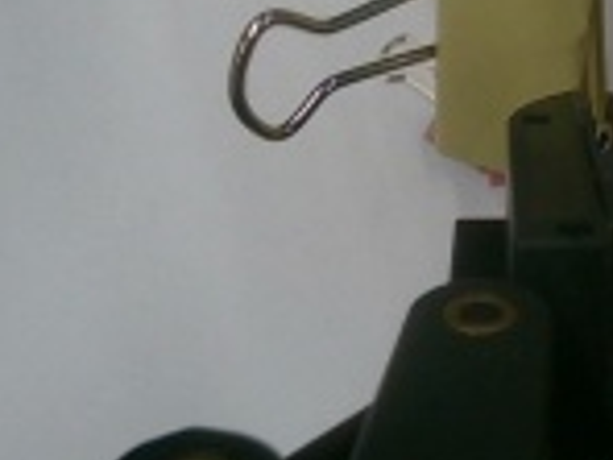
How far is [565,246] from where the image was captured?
7.7 cm

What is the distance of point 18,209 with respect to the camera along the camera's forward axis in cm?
32.1

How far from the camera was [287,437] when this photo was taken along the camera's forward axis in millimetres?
311

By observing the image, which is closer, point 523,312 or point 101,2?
point 523,312

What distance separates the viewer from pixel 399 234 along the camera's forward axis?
1.029 ft

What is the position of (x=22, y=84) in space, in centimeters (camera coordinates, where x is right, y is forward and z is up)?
(-9.2, 32.4, 5.0)

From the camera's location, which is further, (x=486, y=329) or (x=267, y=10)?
(x=267, y=10)

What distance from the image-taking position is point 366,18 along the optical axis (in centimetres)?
31.8

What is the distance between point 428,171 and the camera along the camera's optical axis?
1.032ft

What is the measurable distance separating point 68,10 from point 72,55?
1.6cm

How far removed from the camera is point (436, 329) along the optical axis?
7.2cm

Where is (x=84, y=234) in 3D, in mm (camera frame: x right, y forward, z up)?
(-70, 319, 0)

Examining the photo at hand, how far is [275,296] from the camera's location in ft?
1.032

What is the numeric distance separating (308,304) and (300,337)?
0.011 m

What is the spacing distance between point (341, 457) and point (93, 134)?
0.266 meters

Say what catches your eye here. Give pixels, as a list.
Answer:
- yellow binder clip (519, 14)

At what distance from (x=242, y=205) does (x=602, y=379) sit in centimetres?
24.5

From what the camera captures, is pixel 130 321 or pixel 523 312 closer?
pixel 523 312
